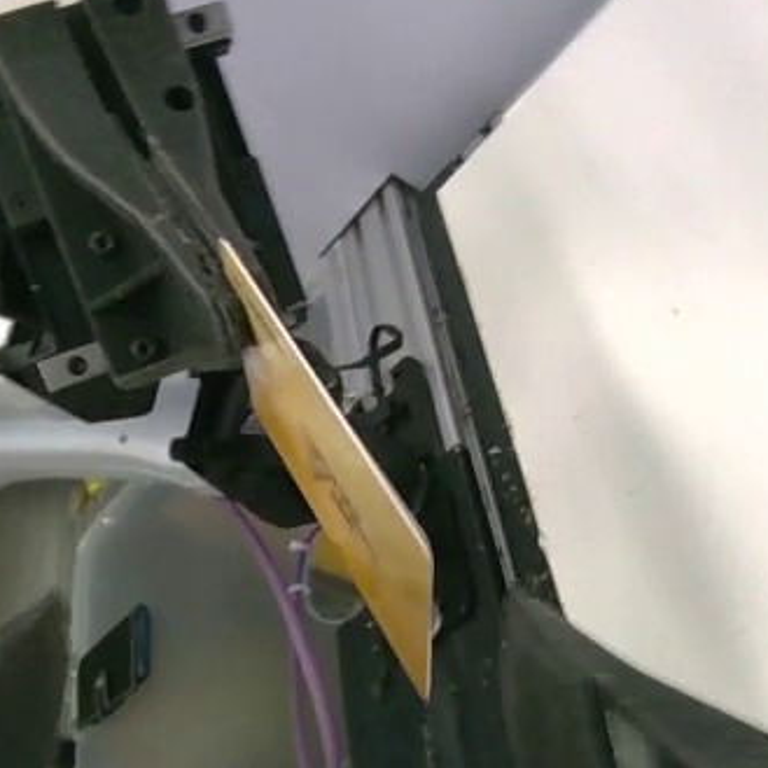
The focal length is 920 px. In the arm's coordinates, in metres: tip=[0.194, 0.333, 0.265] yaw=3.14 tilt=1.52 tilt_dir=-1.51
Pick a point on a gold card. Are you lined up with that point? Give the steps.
Gold card: at (348, 491)
Spot straight below the gripper: (408, 659)
Error right in the picture ~ 0.007 m (measured in the arm's xy plane; from this camera angle, the point appears left of the landing spot)
Error up in the picture ~ 0.025 m
Picture right, in the arm's axes = (cos(yaw), sin(yaw)) = (cos(3.14), sin(3.14)) = (-1.000, 0.002)
Picture up, in the arm's axes = (-sin(yaw), cos(yaw)) = (-0.002, -1.000)
Move = error right * picture right + error up * picture up = 0.007 * (-1.000, 0.002) + 0.025 * (-0.002, -1.000) = (-0.007, -0.025) m
New position = tip + move = (0.194, 0.333) + (-0.007, -0.025) = (0.187, 0.308) m
Length of the move = sqrt((-0.007)**2 + (-0.025)**2) = 0.026 m
Lined up (within 0.02 m)? 0.026 >= 0.02, so no
